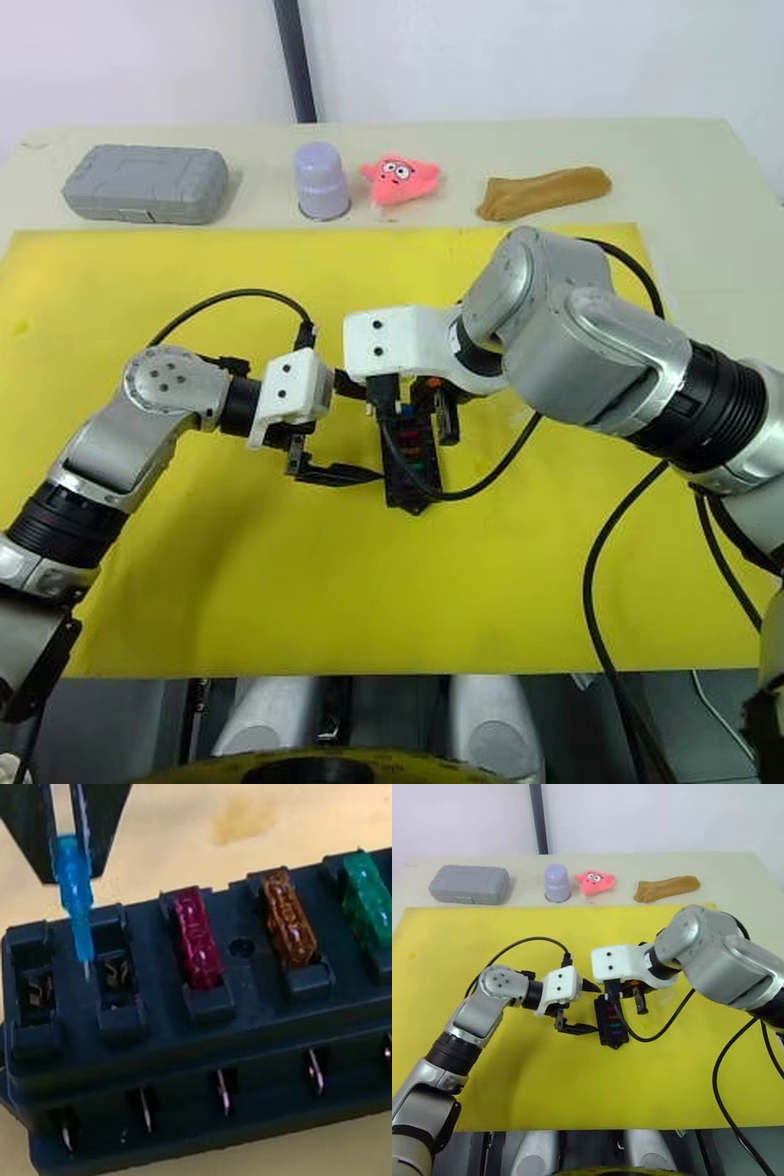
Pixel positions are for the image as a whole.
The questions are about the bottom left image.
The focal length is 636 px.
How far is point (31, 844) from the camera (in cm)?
10.8
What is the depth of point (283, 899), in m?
0.13
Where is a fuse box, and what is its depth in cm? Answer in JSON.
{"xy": [257, 1015], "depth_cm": 11.7}
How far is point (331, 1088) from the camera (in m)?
0.13
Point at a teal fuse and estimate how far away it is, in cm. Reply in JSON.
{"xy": [73, 885], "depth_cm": 11.7}
